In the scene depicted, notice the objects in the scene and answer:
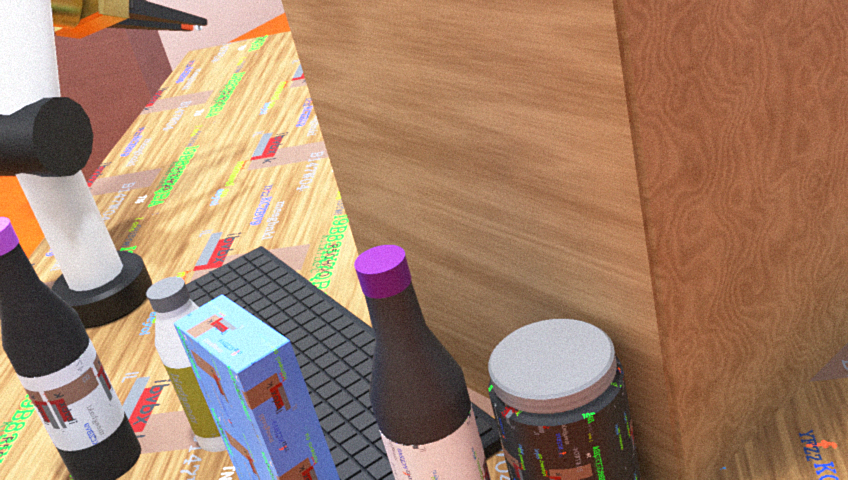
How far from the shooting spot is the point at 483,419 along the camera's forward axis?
0.793 metres

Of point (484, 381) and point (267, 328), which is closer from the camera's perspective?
point (267, 328)

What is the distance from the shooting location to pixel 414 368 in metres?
0.615

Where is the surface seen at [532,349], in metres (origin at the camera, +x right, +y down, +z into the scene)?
(0.068, 0.069, 0.658)

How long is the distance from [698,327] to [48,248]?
0.871 meters

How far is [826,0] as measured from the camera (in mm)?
651

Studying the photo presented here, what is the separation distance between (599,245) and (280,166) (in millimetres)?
743

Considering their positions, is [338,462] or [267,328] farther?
[338,462]

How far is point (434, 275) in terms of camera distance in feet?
2.633

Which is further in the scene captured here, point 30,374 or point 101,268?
point 101,268

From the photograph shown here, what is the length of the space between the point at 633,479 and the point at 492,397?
108 mm

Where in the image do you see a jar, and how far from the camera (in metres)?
(562,404), 0.619 metres

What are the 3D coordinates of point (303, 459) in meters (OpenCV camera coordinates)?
(-0.078, 0.141, 0.672)

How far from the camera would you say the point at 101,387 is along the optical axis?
0.828m

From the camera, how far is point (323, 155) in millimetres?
1310

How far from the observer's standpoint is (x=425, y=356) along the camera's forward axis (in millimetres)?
617

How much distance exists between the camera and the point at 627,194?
1.936ft

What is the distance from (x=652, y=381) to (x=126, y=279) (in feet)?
2.005
